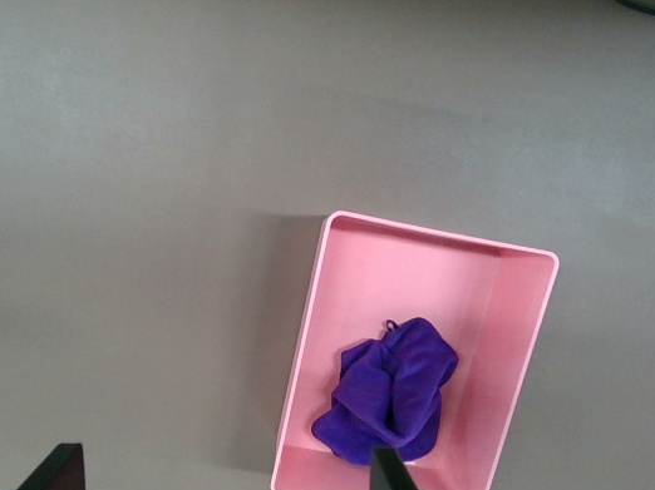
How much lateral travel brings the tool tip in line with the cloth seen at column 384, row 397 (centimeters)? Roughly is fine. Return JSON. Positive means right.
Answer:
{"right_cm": 16}
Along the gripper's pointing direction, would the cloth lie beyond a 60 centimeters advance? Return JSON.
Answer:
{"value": false}
